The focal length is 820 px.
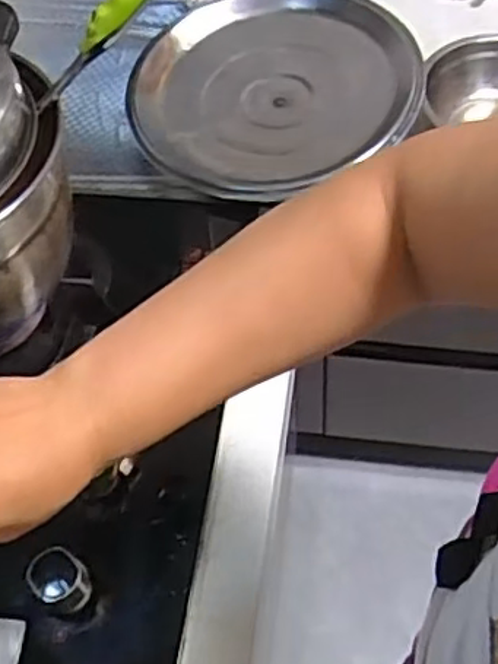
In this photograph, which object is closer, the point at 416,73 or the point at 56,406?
the point at 56,406

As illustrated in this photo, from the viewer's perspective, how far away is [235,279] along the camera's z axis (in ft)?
1.474

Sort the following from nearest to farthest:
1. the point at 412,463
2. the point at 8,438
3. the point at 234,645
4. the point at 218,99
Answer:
1. the point at 8,438
2. the point at 234,645
3. the point at 218,99
4. the point at 412,463

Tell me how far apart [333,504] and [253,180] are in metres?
0.978

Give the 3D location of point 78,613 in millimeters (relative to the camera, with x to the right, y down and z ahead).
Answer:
(-137, 227, 682)

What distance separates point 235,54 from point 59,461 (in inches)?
33.98

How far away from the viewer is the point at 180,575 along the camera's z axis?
0.709 metres

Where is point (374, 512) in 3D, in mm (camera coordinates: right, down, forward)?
(268, 384, 1738)

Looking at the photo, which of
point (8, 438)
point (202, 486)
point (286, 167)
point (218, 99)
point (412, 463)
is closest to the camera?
point (8, 438)

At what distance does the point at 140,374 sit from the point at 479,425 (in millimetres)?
1239

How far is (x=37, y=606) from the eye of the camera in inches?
26.81

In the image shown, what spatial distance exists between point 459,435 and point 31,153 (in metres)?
1.138

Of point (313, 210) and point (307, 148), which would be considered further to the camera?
point (307, 148)

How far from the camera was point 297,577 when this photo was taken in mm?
1677

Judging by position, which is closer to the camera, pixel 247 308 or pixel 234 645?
pixel 247 308

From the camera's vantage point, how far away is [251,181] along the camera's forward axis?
98.5cm

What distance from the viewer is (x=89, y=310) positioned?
869mm

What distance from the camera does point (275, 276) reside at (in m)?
0.439

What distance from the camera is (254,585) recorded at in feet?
2.299

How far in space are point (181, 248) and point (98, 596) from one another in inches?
16.03

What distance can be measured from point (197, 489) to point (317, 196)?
1.227ft

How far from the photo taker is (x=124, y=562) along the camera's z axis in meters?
0.715

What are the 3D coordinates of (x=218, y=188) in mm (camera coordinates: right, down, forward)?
(-37, -175, 995)
